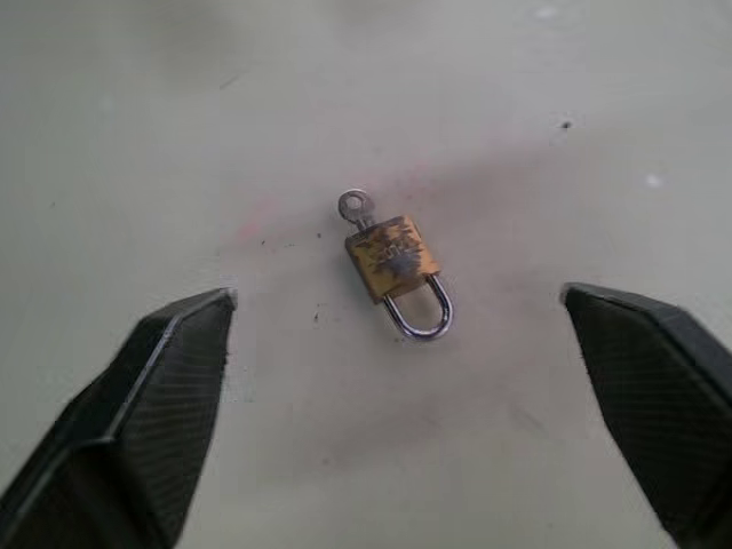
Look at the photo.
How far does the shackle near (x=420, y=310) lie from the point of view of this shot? Around 0.138 metres.
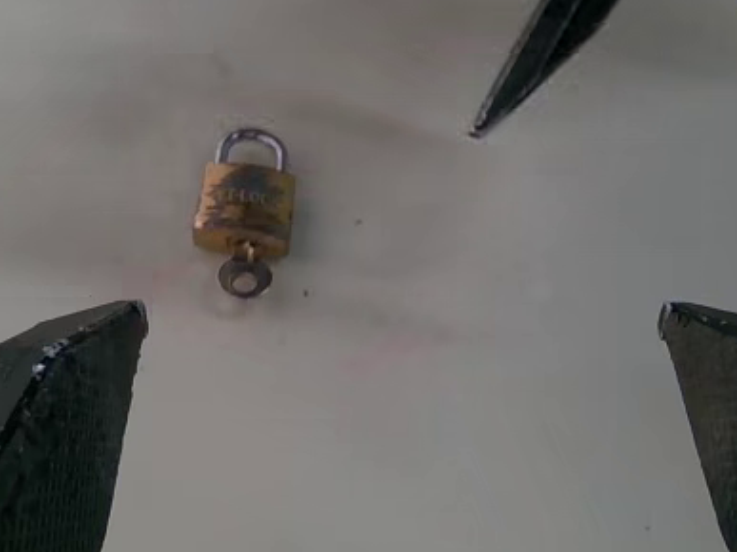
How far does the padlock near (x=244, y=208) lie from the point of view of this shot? Around 0.181 metres.
